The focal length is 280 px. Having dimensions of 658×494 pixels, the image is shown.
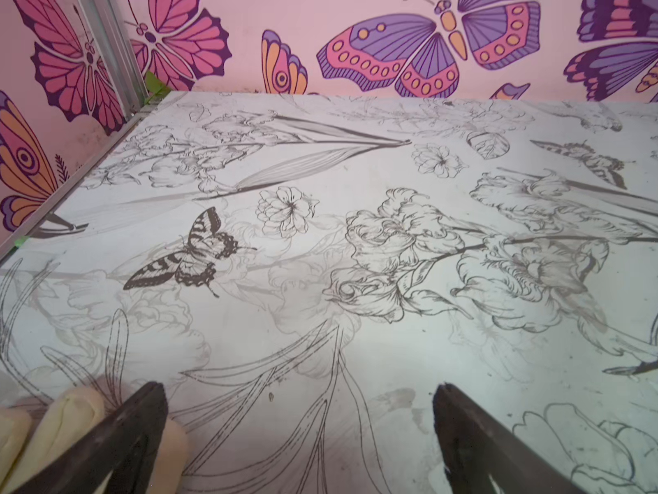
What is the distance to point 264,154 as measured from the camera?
0.985ft

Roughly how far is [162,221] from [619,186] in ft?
1.39

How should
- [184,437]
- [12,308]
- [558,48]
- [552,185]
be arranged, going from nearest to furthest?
1. [184,437]
2. [12,308]
3. [552,185]
4. [558,48]

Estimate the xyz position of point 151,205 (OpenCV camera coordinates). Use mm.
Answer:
(-161, -35, 235)

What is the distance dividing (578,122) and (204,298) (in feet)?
1.61

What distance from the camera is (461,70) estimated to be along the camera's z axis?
426mm

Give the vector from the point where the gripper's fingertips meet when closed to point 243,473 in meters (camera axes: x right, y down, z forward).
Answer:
(-0.029, 0.045, 0.025)

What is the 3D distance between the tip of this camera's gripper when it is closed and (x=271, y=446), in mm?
53

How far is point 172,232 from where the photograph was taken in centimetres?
21.4

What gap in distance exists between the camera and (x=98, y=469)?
0.06 metres

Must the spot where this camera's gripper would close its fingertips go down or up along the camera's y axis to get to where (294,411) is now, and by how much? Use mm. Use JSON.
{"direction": "down", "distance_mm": 28}

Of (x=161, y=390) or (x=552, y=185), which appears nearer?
(x=161, y=390)

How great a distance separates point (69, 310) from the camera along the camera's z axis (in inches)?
6.41

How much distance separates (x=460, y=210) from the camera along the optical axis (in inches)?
10.04

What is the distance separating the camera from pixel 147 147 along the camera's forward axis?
296 mm

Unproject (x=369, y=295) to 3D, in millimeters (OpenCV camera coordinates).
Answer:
(26, 30, 189)

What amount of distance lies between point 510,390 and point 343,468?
9.6cm

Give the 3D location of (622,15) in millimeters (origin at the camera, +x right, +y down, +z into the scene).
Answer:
(379, -281, 397)

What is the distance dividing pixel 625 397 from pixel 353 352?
139mm

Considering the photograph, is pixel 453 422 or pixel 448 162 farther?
pixel 448 162

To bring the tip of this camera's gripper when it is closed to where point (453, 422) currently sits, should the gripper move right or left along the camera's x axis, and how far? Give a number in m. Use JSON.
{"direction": "right", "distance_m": 0.046}

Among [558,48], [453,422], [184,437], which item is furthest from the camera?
[558,48]

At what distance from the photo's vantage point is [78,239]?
20.3cm

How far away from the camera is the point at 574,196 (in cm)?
27.7

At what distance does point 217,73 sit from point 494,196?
1.369 ft

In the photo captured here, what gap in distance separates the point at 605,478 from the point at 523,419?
0.104ft

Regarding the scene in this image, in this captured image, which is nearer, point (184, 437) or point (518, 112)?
point (184, 437)
